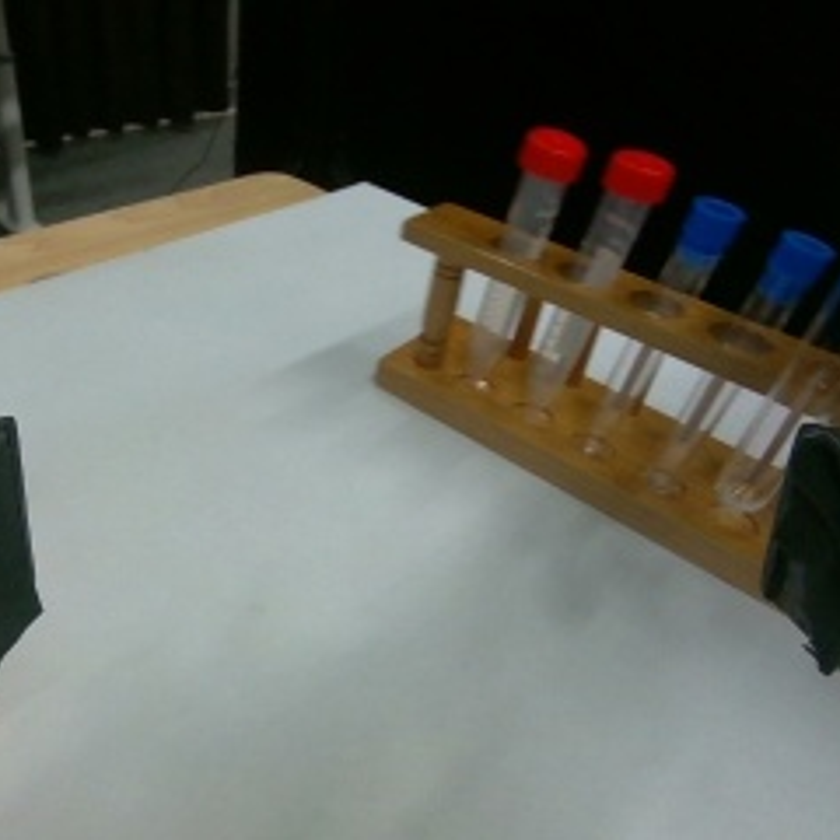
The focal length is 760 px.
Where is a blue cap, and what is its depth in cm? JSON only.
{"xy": [803, 253], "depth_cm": 24.4}
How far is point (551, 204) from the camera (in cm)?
28.4
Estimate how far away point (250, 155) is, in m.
1.522
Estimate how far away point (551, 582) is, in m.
0.282
